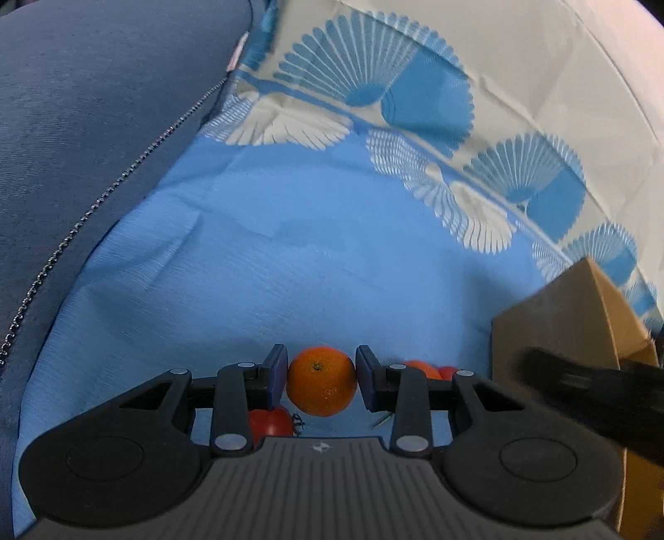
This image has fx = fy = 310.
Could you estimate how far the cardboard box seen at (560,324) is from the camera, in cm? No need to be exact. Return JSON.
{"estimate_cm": 21}
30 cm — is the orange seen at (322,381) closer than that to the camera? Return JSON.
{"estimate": true}
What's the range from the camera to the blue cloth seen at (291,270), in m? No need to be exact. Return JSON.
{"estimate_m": 0.24}
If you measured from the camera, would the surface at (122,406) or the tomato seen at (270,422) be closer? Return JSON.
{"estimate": "surface at (122,406)"}
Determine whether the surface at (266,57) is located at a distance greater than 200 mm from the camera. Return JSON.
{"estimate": true}
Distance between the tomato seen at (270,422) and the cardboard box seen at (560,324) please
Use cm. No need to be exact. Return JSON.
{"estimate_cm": 25}
